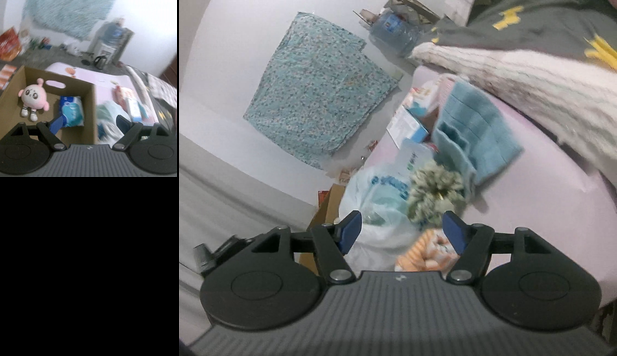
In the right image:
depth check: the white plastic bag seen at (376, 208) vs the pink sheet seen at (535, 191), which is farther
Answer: the white plastic bag
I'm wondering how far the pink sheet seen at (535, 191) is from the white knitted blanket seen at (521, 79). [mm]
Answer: about 152 millimeters
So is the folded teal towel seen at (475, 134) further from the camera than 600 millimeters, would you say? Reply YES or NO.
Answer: NO
